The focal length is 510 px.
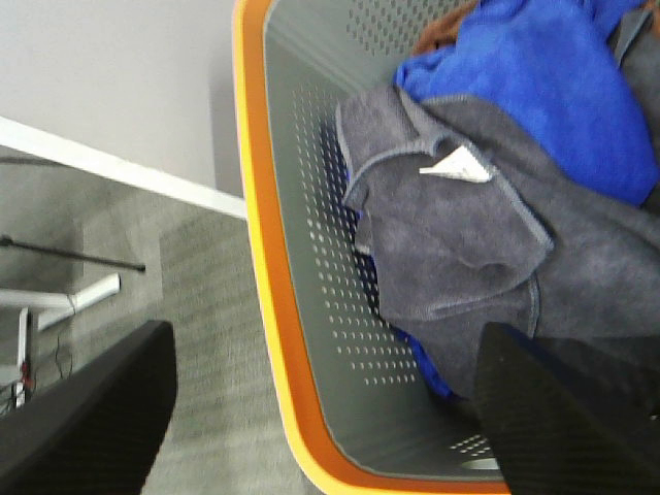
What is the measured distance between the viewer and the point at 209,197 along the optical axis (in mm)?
442

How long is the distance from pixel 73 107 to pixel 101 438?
0.321 m

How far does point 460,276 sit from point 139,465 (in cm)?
24.7

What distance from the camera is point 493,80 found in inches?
13.89

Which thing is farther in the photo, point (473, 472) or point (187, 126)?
point (187, 126)

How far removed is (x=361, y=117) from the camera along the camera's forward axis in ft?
1.193

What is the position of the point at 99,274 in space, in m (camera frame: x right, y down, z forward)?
(-0.892, 0.196, 2.002)

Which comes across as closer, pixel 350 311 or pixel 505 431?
pixel 505 431

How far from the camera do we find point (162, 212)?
73.45 inches

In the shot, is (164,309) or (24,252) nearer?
(164,309)

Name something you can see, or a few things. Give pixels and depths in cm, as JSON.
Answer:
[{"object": "towel", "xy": [464, 237], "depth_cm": 30.9}, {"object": "blue cloth", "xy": [536, 84], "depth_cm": 34.5}]

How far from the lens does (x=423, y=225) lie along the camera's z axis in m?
0.327

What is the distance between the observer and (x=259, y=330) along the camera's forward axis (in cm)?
147.4

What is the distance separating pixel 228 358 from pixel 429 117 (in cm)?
132.5

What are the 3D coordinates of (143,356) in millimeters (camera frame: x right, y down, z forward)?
(-36, 26, 99)

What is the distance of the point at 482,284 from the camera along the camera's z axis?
0.306m

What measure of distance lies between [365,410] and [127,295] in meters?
1.738

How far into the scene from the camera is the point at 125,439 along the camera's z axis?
0.306 feet
